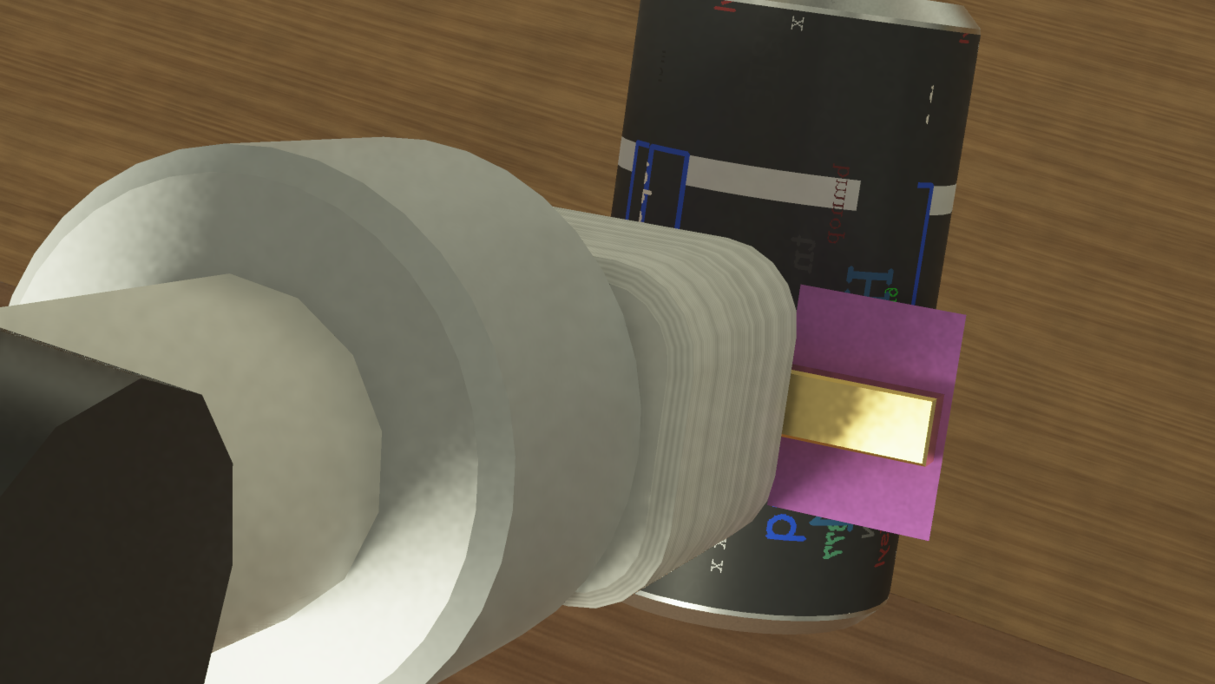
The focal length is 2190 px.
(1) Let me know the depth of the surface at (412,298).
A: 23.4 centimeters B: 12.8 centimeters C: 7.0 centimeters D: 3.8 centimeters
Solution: A
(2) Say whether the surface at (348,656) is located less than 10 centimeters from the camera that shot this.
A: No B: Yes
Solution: A
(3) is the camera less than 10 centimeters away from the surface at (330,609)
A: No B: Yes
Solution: A
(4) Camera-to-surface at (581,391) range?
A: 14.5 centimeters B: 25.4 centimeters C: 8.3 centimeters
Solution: B
